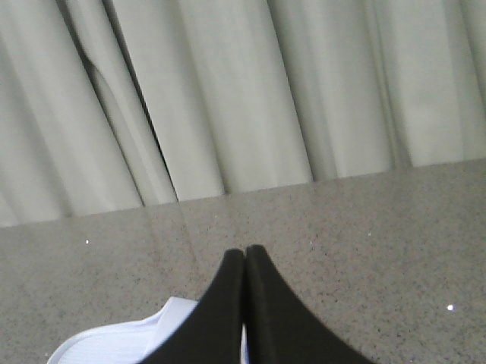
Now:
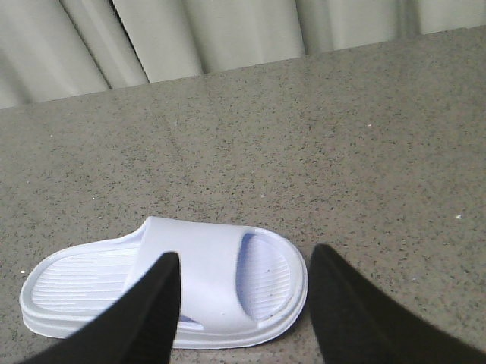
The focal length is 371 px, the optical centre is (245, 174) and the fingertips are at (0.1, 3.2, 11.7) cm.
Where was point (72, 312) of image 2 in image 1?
out of view
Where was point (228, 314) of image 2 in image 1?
out of view
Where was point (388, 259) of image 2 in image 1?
[387, 344]
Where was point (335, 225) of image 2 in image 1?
[339, 315]
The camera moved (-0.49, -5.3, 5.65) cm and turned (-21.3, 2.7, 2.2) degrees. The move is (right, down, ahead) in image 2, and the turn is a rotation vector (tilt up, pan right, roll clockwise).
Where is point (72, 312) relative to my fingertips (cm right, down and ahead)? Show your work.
Match in image 1: out of view, so can't triangulate
Depth by eye: about 28.9 cm
Right of the camera: about -13.4 cm
Down from the camera: about 10.6 cm
Offset = (right, down, depth) - fingertips = (-13.4, 10.6, 28.9) - (0.1, 3.2, 11.7) = (-13.5, 7.4, 17.2) cm
If I closed now, would that point be between the fingertips? no
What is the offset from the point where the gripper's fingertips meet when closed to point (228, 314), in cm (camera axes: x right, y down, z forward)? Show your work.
Match in image 1: out of view, so can't triangulate
Depth by eye: about 24.8 cm
Right of the camera = (x - centre x) * depth / focal length = (228 - 245) * 24.8 / 371 = -1.1 cm
Down from the camera = (y - centre y) * depth / focal length = (314 - 174) * 24.8 / 371 = 9.4 cm
Offset = (right, down, depth) - fingertips = (-1.1, 9.4, 24.8) - (0.1, 3.2, 11.7) = (-1.2, 6.2, 13.1) cm
If I closed now, would that point be between the fingertips? no
